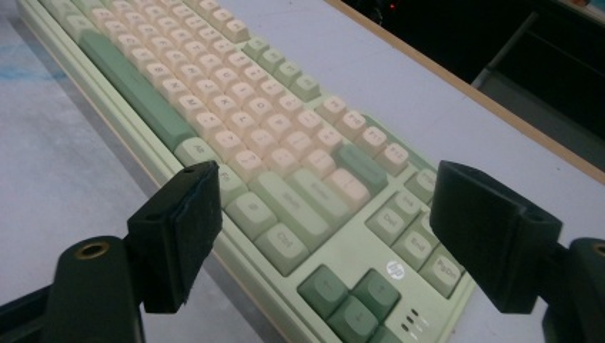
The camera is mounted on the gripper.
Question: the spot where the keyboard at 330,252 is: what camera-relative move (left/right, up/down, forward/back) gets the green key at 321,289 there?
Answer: 0.006 meters right, 0.012 meters up, 0.020 meters forward.

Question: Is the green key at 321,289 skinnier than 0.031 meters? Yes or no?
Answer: Yes.

